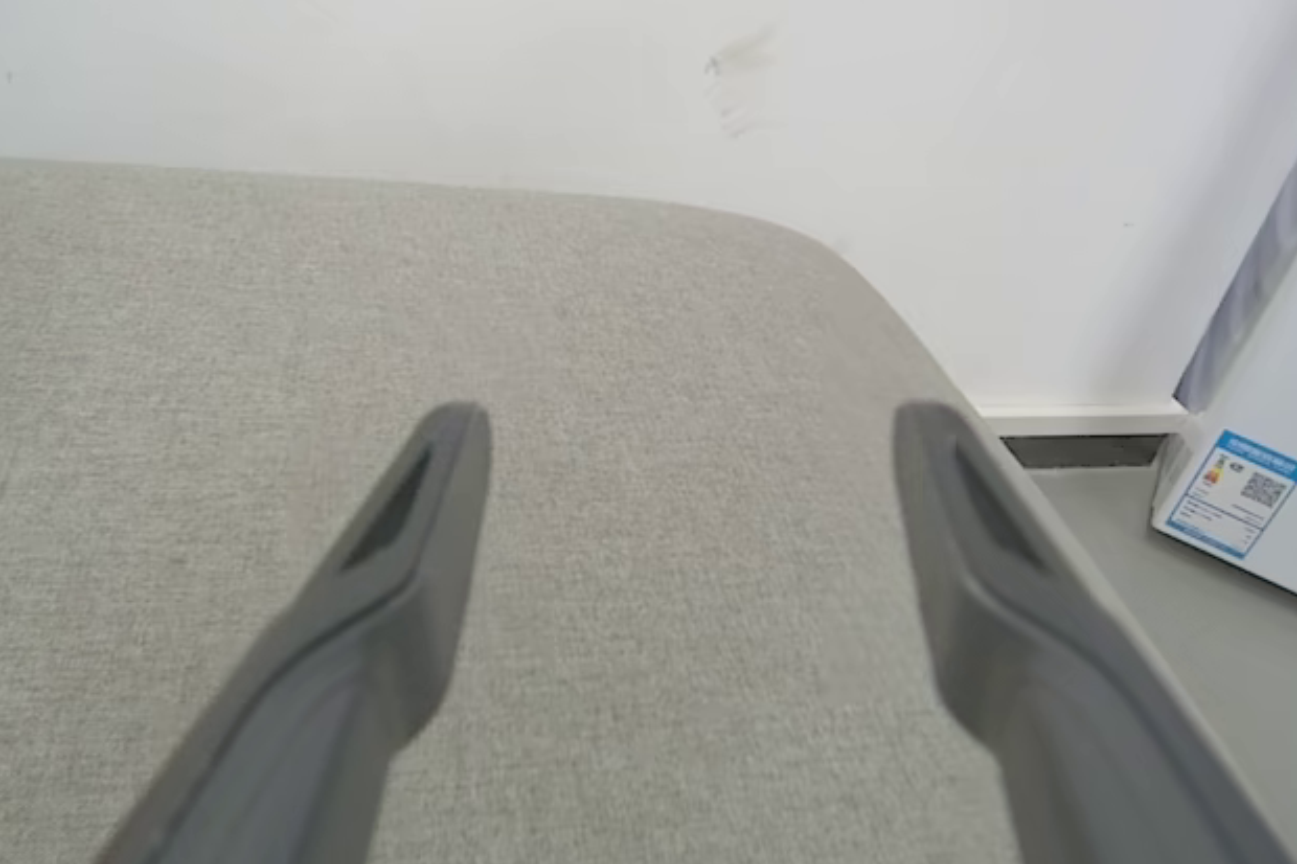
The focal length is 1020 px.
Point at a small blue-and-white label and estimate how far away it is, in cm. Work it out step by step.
Position in the image: (1241, 482)
Opposite edges: (1208, 544), (1264, 446)
Size in pixels = √((1264 − 1208)² + (544 − 446)²) = 113 px
True size ≈ 9.4 cm
Distance from the camera = focal length × true size ÷ size in pixels = 1020 × 9.4 ÷ 113 = 84.8 cm
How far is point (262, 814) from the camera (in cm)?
6.7
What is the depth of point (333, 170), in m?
0.65
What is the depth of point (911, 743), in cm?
25.7
